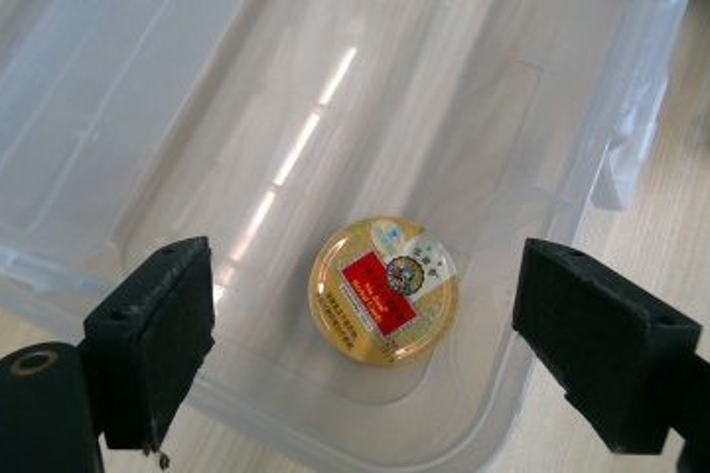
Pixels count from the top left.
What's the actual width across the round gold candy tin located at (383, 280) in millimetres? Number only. 68
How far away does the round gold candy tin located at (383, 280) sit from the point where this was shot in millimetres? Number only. 200
